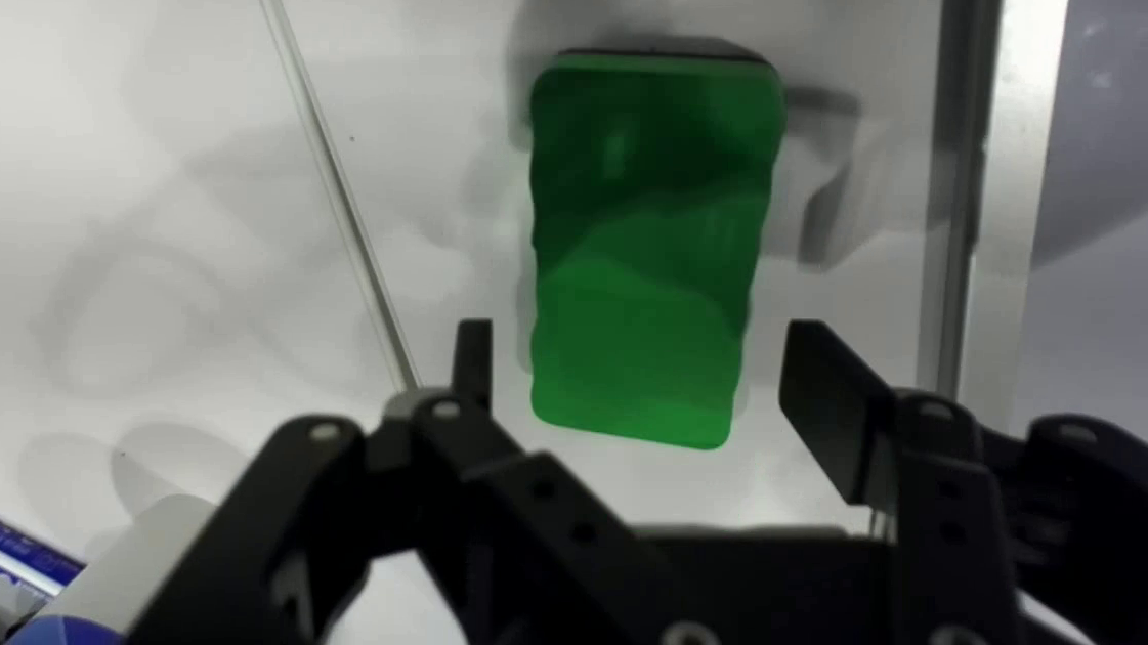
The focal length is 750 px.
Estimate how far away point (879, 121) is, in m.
0.173
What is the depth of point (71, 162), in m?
0.242
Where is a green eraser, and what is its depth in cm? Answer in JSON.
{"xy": [658, 126], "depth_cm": 17.3}
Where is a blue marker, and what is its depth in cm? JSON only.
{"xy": [39, 569], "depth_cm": 34.6}
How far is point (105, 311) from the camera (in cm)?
27.2
